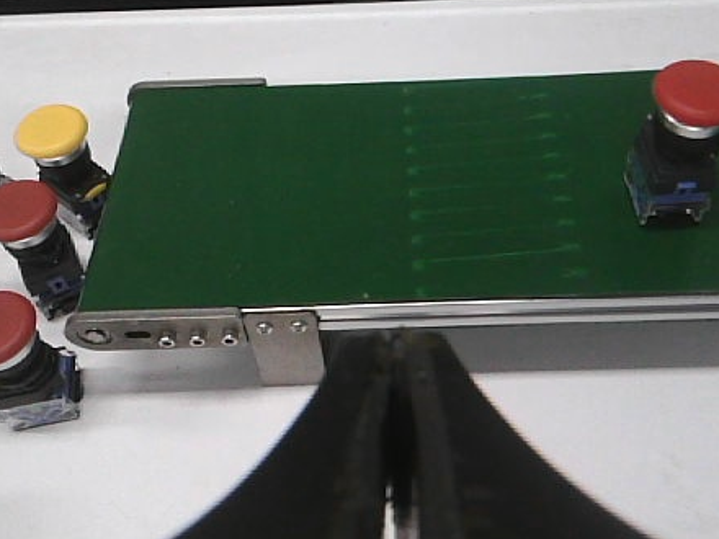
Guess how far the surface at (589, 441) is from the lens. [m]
About 0.397 metres from the camera.
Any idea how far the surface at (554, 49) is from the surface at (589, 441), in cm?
Looks like 28.9 centimetres.
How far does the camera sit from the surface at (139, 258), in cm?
39.0 centimetres or so.
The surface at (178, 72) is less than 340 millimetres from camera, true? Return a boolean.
False
